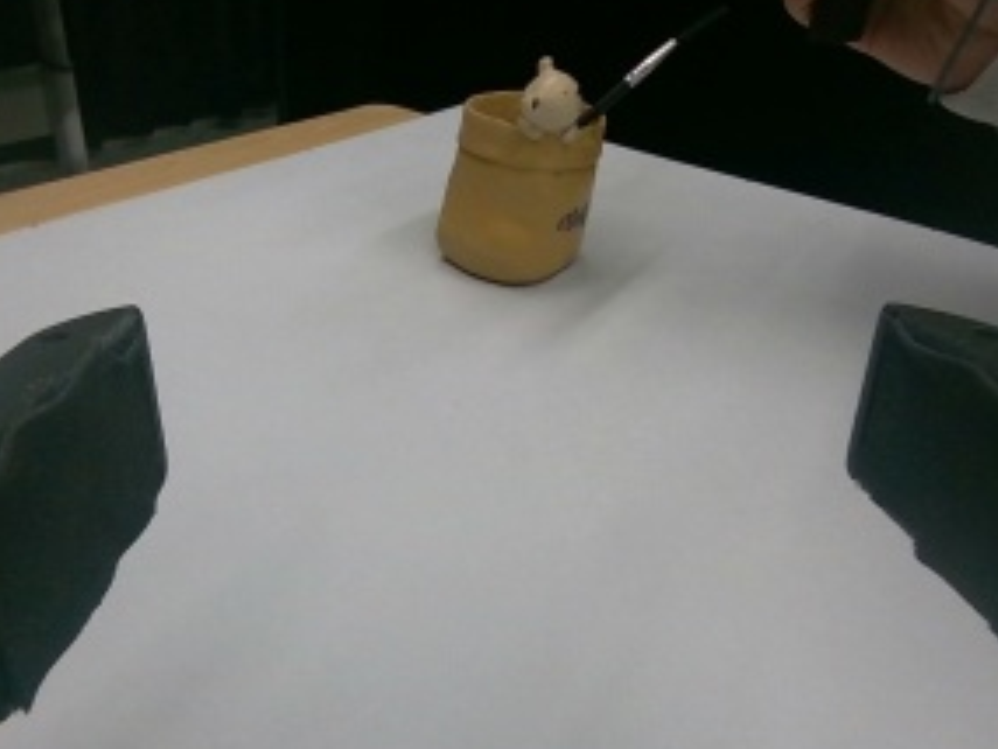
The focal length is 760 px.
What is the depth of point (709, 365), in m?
0.337
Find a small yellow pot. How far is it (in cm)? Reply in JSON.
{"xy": [516, 204], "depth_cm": 36.2}
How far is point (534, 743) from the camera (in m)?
0.180
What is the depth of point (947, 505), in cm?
8.0
